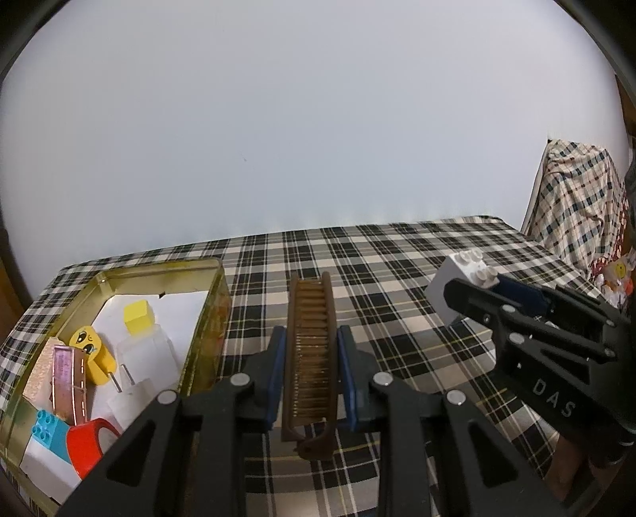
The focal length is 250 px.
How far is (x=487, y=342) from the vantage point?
7.30 inches

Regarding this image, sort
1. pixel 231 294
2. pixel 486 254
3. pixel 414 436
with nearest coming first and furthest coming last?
pixel 414 436 → pixel 231 294 → pixel 486 254

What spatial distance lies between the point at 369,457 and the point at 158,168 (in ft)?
1.54

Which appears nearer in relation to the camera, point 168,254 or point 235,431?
point 235,431

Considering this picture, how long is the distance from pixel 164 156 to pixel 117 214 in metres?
0.15

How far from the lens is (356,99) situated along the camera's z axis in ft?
1.07

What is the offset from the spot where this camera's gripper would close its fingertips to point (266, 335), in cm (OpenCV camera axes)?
(-4.1, 2.3, 8.5)

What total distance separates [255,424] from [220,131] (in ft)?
1.31

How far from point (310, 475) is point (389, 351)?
12.2 centimetres

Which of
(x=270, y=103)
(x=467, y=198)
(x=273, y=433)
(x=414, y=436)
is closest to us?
(x=414, y=436)

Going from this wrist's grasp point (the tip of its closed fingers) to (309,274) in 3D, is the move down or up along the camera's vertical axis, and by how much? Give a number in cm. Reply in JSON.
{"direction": "up", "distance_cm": 3.2}

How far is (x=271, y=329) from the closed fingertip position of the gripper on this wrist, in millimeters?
101

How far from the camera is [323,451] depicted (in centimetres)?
8.5

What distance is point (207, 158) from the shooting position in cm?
34.3

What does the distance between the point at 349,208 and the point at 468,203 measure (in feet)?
0.99

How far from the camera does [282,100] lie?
12.39 inches

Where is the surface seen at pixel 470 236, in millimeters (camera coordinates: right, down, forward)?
(318, -72, 405)

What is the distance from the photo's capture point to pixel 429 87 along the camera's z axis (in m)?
0.32

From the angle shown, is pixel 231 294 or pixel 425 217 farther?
pixel 425 217

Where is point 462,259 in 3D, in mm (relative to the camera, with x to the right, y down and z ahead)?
(88, -8, 123)

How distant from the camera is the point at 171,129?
30.1 centimetres

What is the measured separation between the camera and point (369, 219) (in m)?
0.45

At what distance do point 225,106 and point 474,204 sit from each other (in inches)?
21.92

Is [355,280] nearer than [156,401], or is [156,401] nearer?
[156,401]

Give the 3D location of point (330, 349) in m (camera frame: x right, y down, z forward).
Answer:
(0.009, 0.035, 0.107)

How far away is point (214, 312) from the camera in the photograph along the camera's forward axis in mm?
194

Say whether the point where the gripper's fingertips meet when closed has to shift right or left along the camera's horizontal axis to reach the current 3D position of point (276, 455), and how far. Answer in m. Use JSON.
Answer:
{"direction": "left", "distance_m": 0.021}
